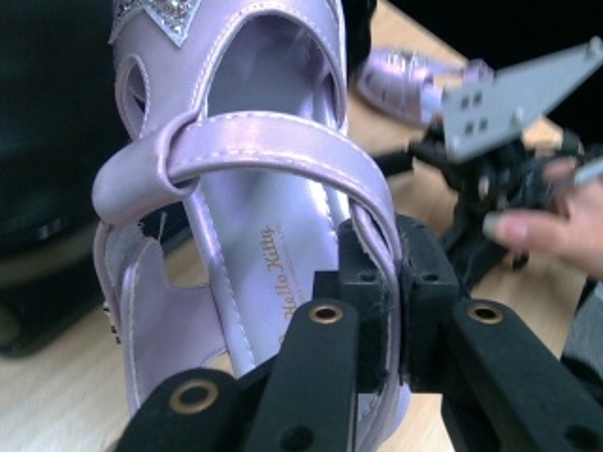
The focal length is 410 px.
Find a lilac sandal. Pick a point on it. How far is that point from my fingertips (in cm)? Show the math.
Where the fingertips would meet: at (374, 253), depth ≈ 11.4 cm
Lilac sandal: at (398, 72), depth ≈ 38.5 cm
Ahead = object depth - fingertip depth = 38.5 - 11.4 = 27.1 cm
Right of the fingertips ≈ 4.6 cm
Down from the fingertips ≈ -15.2 cm
Total distance = √(ahead² + right² + down²) = √(27.1² + 4.6² + (-15.2)²) = 31.4 cm
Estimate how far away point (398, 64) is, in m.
0.386
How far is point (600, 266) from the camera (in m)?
0.255
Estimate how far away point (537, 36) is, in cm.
73.7
